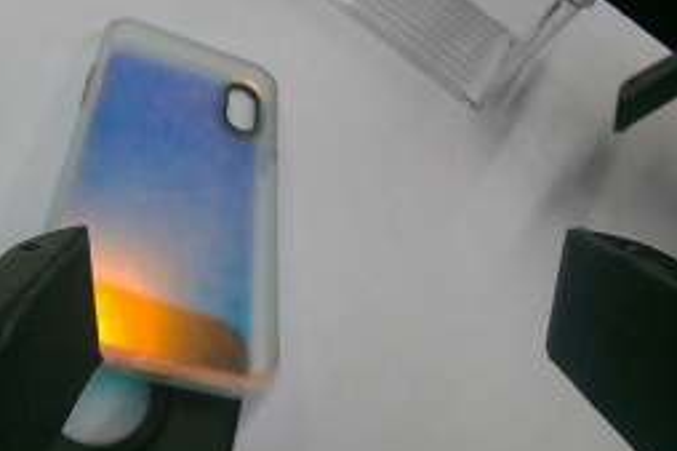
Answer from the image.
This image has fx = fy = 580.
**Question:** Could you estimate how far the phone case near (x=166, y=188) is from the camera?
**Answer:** 8.3 inches

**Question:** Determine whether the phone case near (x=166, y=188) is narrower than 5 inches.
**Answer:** Yep

